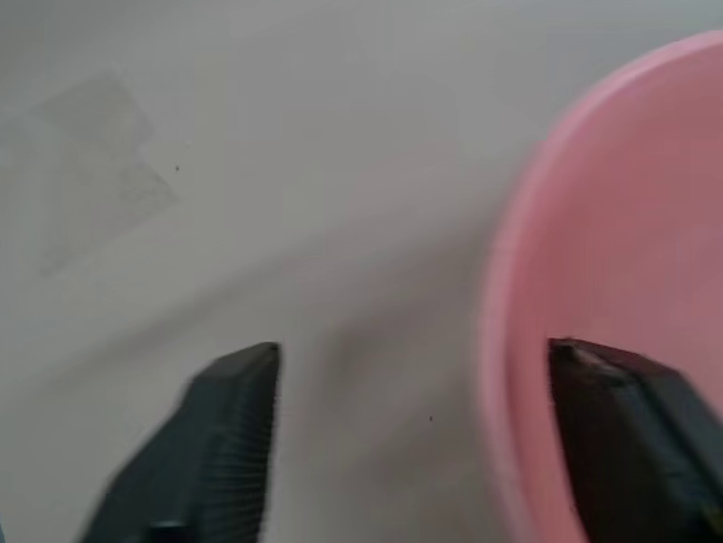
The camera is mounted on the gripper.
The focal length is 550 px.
What's the range from the camera to the surface at (227, 458)? [m]
0.068 m.

What's the range from the camera to the surface at (616, 108)? [m]
0.096 m.

What's the range from the camera to the surface at (117, 346)? [m]
0.129 m.

What's the range from the camera to the surface at (145, 299)? [m]
0.135 m.

What's the range from the camera to the surface at (14, 189)? [m]
0.149 m.

What's the range from the camera to the surface at (190, 212)? [m]
0.145 m.

